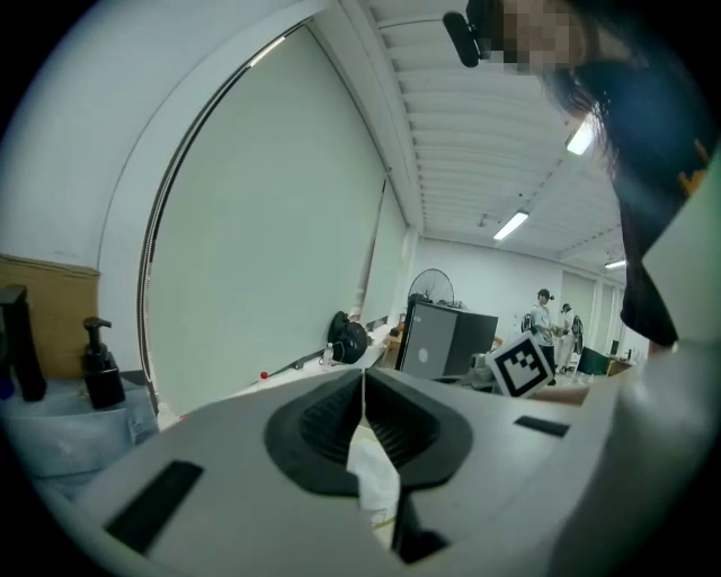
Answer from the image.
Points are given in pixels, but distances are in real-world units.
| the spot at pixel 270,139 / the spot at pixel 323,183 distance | 439 millimetres |
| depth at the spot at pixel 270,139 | 551 millimetres |
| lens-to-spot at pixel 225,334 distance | 565 millimetres |
